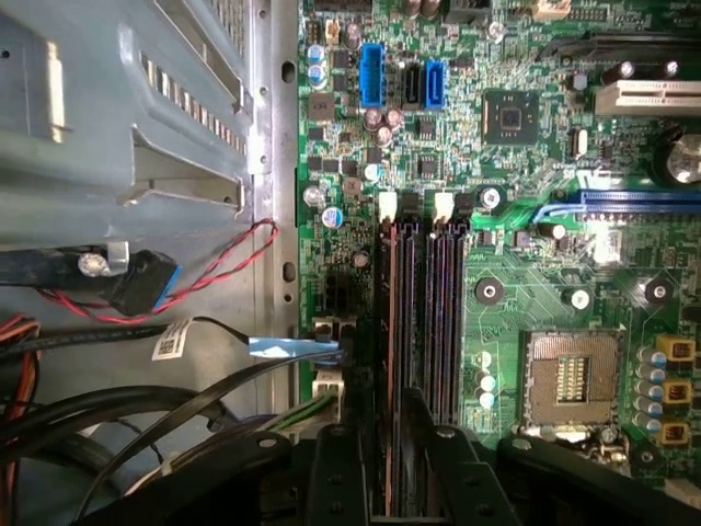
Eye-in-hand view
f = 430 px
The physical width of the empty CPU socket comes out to 4.1cm.
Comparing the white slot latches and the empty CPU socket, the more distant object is the empty CPU socket.
